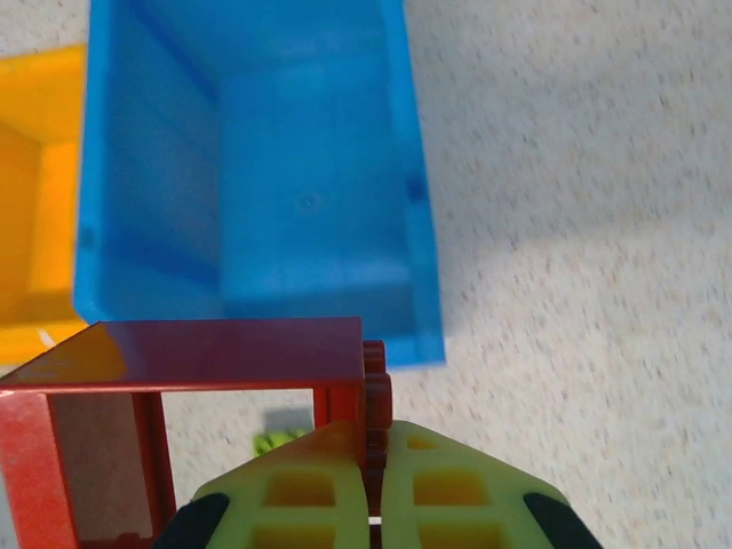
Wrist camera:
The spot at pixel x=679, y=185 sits 10.5 in from the camera.
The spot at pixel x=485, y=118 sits 11.5 in from the camera.
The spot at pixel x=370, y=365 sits 3.3 in from the camera.
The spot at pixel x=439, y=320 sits 7.5 in from the camera.
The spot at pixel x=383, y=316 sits 10.8 in from the camera.
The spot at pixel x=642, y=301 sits 10.1 in from the camera.
